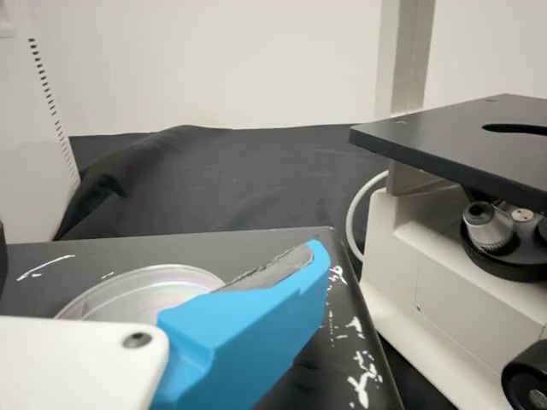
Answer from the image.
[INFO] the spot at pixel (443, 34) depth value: 85.9 cm.
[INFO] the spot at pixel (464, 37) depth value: 85.5 cm.
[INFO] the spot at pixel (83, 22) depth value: 95.9 cm.
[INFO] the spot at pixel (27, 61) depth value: 50.1 cm.
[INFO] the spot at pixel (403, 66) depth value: 32.0 cm.
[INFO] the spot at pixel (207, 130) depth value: 100.1 cm.
